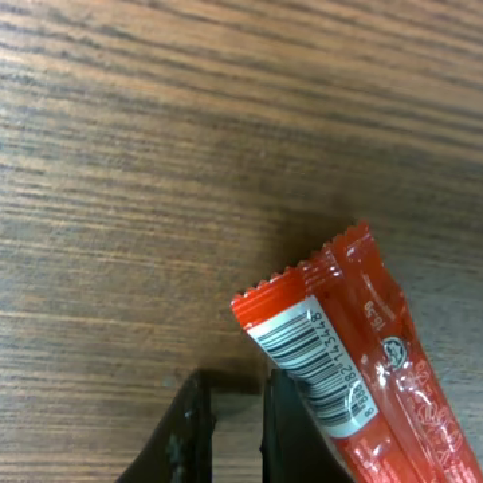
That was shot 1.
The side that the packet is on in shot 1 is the right.
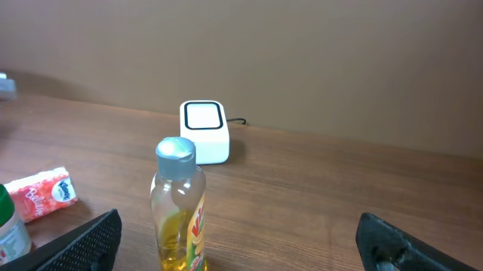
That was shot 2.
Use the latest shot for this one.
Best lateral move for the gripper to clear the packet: right.
